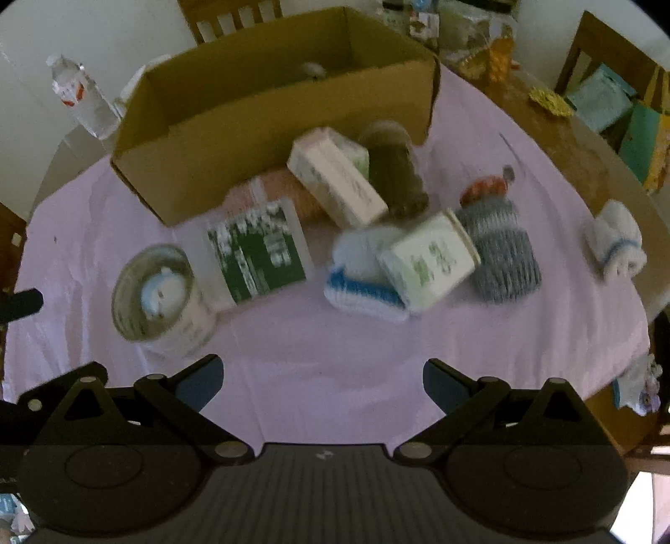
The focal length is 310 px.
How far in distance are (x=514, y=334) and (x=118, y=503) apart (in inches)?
9.56

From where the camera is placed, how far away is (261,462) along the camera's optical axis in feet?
0.168

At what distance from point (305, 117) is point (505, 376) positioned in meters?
0.247

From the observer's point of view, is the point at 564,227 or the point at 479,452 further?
the point at 564,227

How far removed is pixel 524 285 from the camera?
19.0cm

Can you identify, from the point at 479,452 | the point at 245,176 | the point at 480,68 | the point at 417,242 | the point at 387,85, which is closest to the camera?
the point at 479,452

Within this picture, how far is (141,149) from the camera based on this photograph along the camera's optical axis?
0.649ft

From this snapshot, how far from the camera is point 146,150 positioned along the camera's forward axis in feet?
0.656

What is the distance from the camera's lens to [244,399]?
0.212 metres

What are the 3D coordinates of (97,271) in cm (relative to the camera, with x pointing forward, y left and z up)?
(28.5, 25.6, 1.7)

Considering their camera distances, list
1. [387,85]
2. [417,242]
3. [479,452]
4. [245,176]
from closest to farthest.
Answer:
[479,452] → [417,242] → [387,85] → [245,176]

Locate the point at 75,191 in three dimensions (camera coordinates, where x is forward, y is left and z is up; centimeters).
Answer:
(36.9, 40.2, 15.4)

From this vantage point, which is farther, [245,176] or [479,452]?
[245,176]

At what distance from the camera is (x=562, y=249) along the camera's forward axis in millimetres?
220

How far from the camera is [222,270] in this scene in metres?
0.207

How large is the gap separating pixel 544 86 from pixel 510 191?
313 mm

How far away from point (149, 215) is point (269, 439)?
10.52 inches

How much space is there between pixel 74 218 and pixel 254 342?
0.356 metres

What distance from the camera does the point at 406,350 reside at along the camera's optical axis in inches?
8.27

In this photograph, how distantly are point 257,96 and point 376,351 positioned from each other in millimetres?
202

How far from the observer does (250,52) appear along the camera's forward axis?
31.7 centimetres

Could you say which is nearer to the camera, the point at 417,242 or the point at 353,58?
the point at 417,242

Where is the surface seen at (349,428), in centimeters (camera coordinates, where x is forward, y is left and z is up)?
(19.4, -1.7, -9.5)
